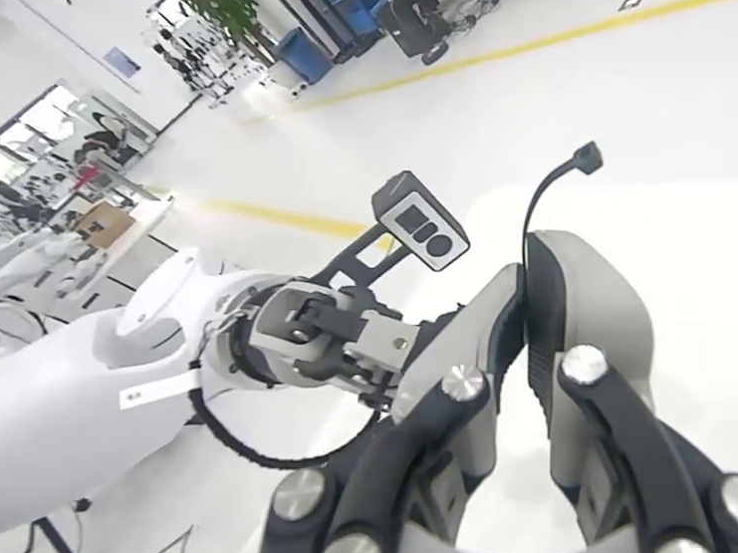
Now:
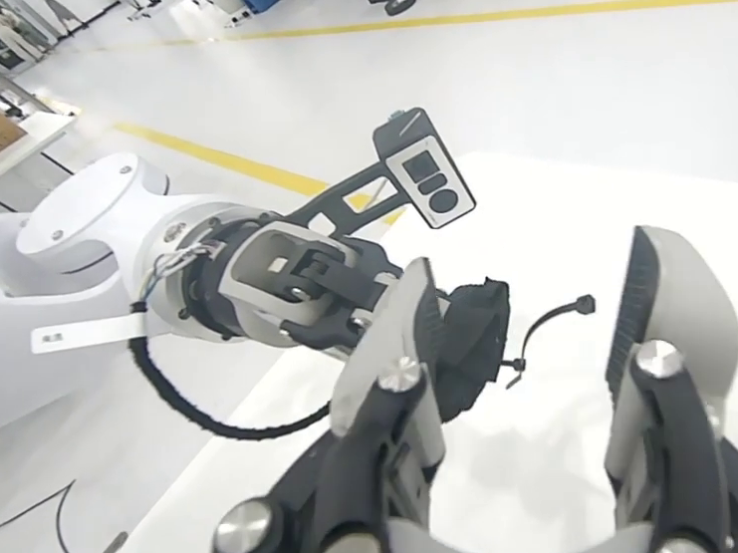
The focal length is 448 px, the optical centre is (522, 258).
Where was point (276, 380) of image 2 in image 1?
[339, 420]
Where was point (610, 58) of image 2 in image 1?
[637, 68]
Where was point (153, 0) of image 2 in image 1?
[228, 88]
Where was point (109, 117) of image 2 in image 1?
[201, 195]
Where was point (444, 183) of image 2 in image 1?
[436, 230]
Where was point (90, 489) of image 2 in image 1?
[205, 533]
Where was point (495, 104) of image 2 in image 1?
[530, 131]
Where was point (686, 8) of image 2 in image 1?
[710, 5]
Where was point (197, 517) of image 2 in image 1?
hidden
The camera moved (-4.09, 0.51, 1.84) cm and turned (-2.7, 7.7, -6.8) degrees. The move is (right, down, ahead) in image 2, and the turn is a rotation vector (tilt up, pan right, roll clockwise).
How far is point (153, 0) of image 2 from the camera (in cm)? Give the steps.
Match in image 1: (228, 88)
Lens distortion: small
Corrected for the turn = (228, 88) rotated by (2.7, -7.7, 6.8) degrees = (152, 2)
Disparity in y = 2 - 0 = 2 px, too small to triangulate
Depth ~ 495.7 cm
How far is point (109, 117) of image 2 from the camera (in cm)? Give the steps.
Match in image 1: (201, 195)
Lens distortion: small
Corrected for the turn = (201, 195) rotated by (2.7, -7.7, 6.8) degrees = (108, 118)
Disparity in x = 108 - 109 = -1 px, too small to triangulate
Depth ~ 387.4 cm
